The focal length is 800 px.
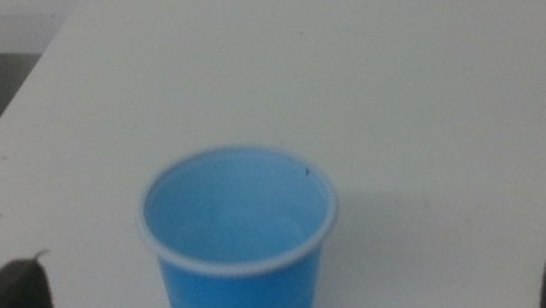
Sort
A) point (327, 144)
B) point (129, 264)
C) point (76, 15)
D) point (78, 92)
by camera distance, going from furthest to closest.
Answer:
point (76, 15) → point (78, 92) → point (327, 144) → point (129, 264)

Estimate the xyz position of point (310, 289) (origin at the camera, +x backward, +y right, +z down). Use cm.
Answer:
(-29.1, 1.3, 4.9)

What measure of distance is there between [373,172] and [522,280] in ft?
0.33

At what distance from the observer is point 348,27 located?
573 millimetres

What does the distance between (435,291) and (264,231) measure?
0.304 ft

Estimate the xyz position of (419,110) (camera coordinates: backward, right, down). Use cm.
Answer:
(-47.7, 8.8, -2.6)

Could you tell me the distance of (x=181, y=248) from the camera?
296mm

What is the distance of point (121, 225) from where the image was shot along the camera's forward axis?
15.59 inches

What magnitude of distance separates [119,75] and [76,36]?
0.246ft

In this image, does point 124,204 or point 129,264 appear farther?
point 124,204

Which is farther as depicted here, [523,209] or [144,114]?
[144,114]

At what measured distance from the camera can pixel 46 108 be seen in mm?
493

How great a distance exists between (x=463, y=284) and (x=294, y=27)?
10.78 inches

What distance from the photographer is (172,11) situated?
60.8 cm

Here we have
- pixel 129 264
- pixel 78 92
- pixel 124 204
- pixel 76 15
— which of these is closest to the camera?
pixel 129 264

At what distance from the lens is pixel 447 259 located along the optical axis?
1.217 feet

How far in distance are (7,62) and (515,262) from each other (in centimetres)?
46.2

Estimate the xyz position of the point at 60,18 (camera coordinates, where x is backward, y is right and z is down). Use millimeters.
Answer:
(-661, -176, -112)

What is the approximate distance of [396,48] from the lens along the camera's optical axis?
545mm

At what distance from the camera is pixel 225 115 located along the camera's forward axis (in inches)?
18.85

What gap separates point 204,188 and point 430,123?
201mm

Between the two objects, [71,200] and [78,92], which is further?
[78,92]

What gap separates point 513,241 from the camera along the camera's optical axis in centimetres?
38.0
